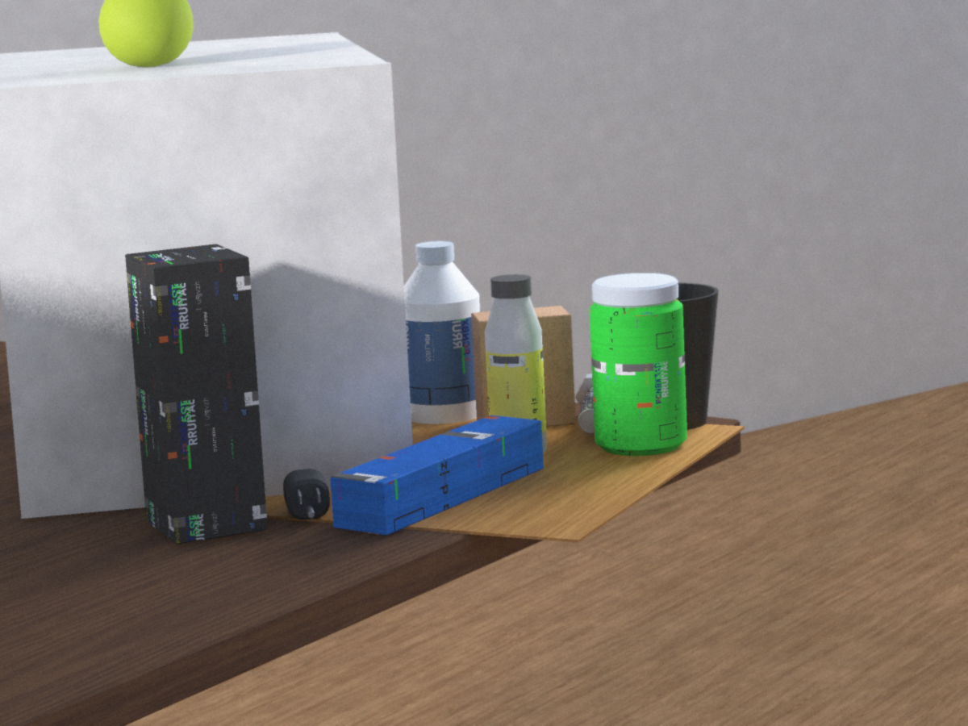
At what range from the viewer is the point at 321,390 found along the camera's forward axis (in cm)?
181.6

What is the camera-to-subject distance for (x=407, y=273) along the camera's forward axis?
510.4 centimetres

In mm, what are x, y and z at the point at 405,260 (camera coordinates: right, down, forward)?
(-157, -205, 5096)

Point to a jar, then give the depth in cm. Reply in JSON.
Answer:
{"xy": [638, 365], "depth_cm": 186.5}

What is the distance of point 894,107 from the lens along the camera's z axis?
5.82m

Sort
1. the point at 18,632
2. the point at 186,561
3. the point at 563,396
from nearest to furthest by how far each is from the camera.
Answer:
1. the point at 18,632
2. the point at 186,561
3. the point at 563,396

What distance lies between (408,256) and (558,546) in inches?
26.58

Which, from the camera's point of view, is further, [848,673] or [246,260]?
[848,673]

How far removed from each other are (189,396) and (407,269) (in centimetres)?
341.3

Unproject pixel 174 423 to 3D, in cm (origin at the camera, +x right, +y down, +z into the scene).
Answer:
(-20.5, 4.0, 169.5)

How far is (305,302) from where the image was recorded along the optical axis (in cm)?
180.2

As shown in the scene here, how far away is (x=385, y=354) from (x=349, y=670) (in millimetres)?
2447

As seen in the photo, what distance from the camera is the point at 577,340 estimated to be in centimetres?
537.9

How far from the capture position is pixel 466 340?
2.02 m

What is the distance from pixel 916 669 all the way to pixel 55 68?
8.238 ft

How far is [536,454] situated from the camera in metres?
1.85

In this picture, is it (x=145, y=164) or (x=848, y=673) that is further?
(x=848, y=673)

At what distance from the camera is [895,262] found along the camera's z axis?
19.335 feet
